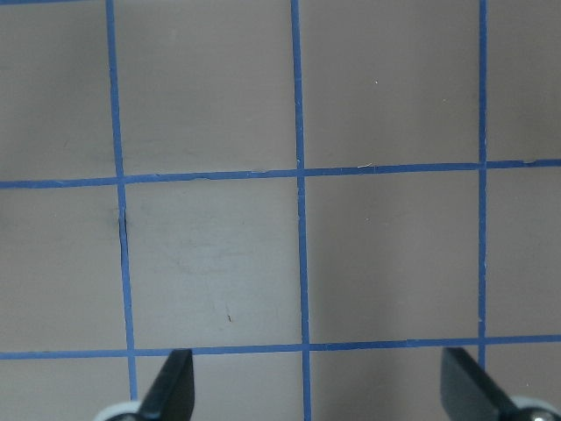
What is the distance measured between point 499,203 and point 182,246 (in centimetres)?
42.8

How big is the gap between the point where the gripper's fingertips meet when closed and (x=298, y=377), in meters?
0.435

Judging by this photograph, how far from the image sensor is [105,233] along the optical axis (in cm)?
54.7

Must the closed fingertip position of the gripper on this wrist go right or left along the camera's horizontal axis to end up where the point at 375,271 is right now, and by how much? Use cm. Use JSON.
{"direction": "right", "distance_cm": 11.1}

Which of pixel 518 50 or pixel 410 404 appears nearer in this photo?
pixel 518 50

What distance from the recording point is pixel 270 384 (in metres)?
0.561

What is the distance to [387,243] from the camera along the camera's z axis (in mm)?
545

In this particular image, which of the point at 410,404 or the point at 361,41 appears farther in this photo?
the point at 410,404

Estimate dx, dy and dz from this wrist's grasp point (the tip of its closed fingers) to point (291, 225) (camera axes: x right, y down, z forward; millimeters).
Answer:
(-2, -37, 385)

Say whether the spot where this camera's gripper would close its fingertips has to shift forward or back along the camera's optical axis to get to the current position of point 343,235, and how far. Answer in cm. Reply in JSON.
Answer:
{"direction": "forward", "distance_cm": 38.5}

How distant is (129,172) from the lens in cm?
54.1

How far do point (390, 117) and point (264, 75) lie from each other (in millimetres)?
174

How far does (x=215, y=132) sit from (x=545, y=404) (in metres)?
0.589

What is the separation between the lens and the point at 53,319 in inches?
21.90

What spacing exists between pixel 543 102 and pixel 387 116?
20.5 cm

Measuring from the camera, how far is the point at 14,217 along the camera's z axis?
1.793ft

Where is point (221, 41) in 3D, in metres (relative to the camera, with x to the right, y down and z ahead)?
(-0.082, -0.219, 0.528)

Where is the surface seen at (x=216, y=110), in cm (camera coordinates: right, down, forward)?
(-8.9, -13.0, 53.5)

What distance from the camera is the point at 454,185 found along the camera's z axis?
539mm

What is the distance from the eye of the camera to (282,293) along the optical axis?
0.552 m

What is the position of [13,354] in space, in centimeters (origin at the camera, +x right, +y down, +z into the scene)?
(-37.7, 20.2, 56.1)

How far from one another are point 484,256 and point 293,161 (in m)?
0.287

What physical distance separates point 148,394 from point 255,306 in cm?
44.5

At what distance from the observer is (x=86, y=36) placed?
20.83 inches
